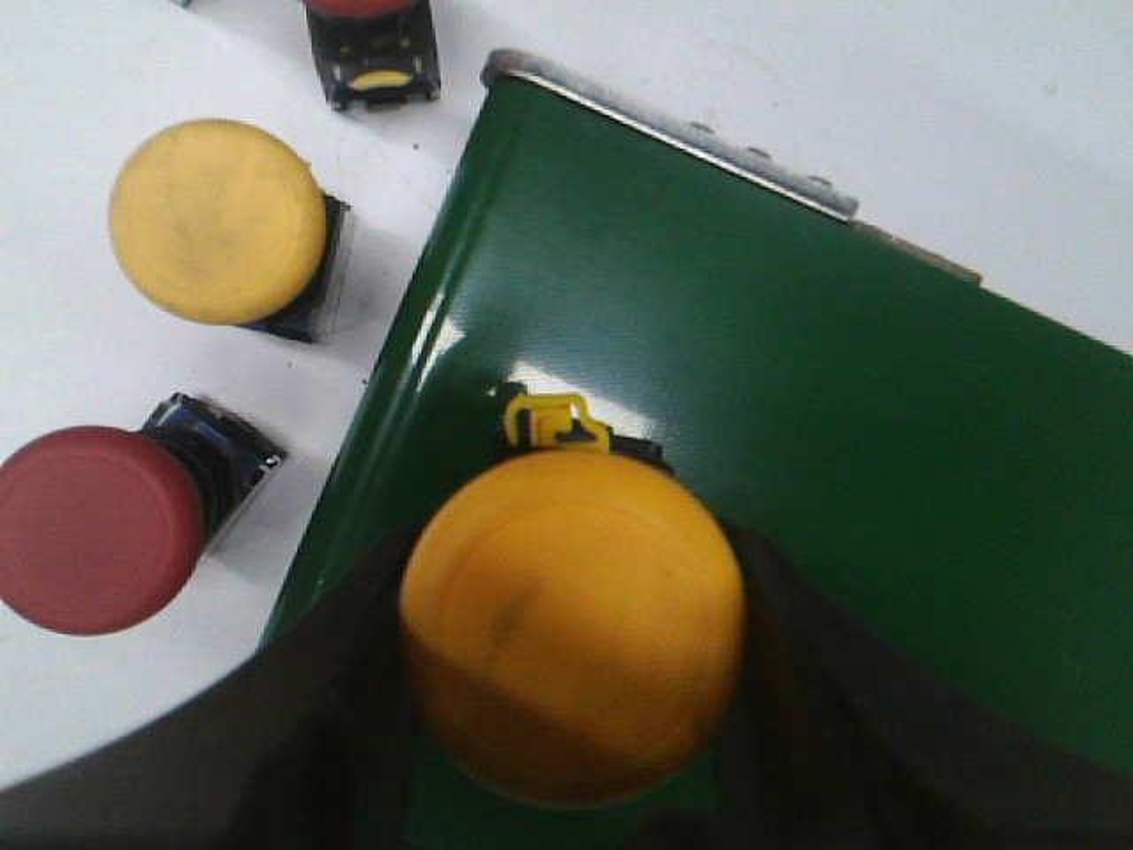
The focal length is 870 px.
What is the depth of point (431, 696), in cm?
10.3
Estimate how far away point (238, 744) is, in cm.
6.7
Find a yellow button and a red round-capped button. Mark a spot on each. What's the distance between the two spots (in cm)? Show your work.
Yellow button: at (218, 213), depth ~ 15.9 cm
Red round-capped button: at (100, 509), depth ~ 15.6 cm
Gap across the image ~ 5.7 cm
Depth gap = 15.9 - 15.6 = 0.3 cm
Distance = sqrt(gap across the image**2 + depth gap**2) = sqrt(5.7**2 + 0.3**2) = 5.7 cm
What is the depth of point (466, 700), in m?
0.101
